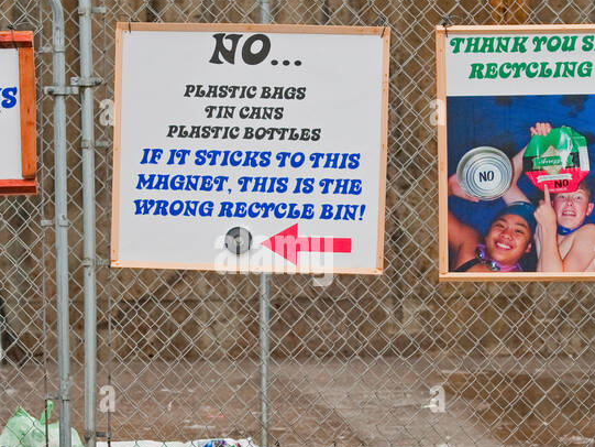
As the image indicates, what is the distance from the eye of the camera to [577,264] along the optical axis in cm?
632

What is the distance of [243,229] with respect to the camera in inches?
246

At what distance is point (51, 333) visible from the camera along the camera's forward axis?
36.9ft

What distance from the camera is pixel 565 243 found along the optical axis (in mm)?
6332

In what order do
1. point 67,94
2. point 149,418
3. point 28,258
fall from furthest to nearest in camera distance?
point 28,258, point 149,418, point 67,94

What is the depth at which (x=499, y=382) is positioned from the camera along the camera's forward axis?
10.5 metres

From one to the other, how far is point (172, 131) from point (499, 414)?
13.1 ft

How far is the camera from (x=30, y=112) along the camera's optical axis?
20.1ft

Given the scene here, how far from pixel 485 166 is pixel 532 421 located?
351 centimetres

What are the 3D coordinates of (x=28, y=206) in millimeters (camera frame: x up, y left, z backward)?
(110, 1743, -10871)

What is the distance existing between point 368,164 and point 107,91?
499 cm

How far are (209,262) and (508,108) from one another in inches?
49.8

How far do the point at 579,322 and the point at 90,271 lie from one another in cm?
554

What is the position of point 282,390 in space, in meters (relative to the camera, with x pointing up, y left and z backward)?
(-1.03, 0.09, -10.32)

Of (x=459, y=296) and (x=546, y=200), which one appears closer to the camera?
(x=546, y=200)

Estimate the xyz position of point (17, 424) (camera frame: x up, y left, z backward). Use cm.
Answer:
(-93, 130, -775)

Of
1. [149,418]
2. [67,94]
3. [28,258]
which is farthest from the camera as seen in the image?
[28,258]

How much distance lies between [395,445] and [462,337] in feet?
7.25

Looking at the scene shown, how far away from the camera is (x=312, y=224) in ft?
20.6

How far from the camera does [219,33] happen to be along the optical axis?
629 cm

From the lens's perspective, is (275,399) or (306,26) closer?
(306,26)

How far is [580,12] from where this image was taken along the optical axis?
1083cm

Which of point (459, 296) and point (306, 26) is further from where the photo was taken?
point (459, 296)
